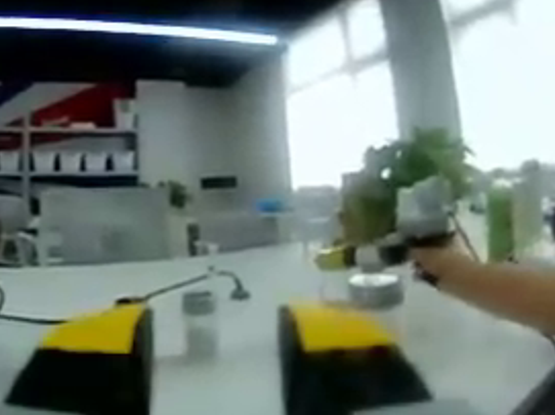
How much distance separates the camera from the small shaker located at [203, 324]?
The range from the camera to the small shaker located at [203, 324] is 52.5 cm.
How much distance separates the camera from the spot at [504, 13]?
The range from the camera to the spot at [504, 13] is 235.9 cm.
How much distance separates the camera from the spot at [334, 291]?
The range from the camera to the spot at [334, 291] is 86.3 cm.
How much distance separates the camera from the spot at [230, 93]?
The range from the camera to the spot at [230, 93] is 600.4 cm.
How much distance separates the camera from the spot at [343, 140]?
The range from the camera to the spot at [343, 140] is 412.1 cm.
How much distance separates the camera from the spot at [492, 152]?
The range from the camera to the spot at [492, 152] is 264.5 cm.
